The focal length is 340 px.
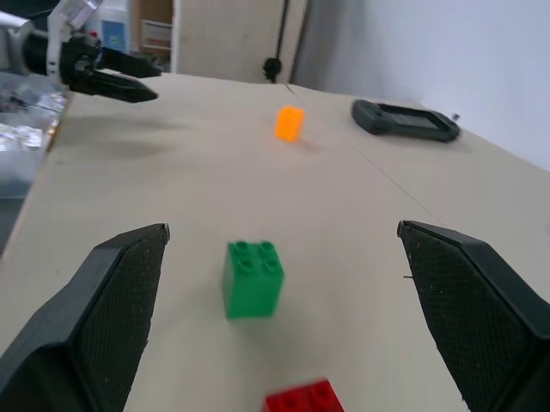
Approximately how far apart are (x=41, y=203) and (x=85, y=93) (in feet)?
0.57

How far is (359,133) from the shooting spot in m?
0.59

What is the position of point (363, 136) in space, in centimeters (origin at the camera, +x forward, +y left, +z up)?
(57.4, -16.3, 11.6)

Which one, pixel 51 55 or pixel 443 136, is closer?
pixel 51 55

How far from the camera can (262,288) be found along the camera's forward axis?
0.21m

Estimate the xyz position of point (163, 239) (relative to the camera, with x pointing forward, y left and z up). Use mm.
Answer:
(98, 30, -10)

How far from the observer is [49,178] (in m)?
0.30

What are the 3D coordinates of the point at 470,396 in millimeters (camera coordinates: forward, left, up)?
(70, -42, -40)

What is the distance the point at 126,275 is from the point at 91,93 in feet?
1.27

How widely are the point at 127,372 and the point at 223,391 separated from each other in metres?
0.12

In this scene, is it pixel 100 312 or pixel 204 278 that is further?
pixel 204 278

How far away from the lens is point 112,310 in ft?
0.21

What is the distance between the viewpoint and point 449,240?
79mm

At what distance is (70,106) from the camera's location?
432 millimetres

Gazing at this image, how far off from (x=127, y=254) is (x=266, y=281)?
0.14 meters

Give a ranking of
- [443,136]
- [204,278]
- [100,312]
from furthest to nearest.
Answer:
[443,136], [204,278], [100,312]

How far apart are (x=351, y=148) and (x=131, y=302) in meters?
0.48

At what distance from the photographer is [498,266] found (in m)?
0.07

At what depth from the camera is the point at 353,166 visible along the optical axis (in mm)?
457

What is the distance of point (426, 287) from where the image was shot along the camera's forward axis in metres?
0.09

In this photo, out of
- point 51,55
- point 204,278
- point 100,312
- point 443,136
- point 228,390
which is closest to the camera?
point 100,312

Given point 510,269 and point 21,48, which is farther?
point 21,48

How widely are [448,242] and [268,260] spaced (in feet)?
0.46
